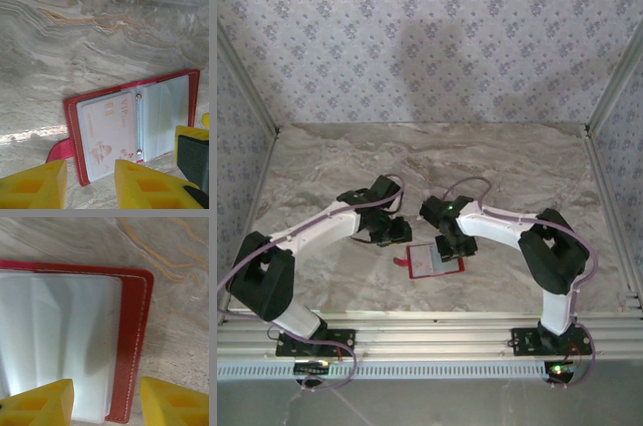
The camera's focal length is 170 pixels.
Question: How far is the credit cards at x=108, y=135 from the end of the gripper fingers? No need to be exact. Reply in plain English.
Answer: Distance from the fingertips to the credit cards at x=108, y=135: 8 centimetres.

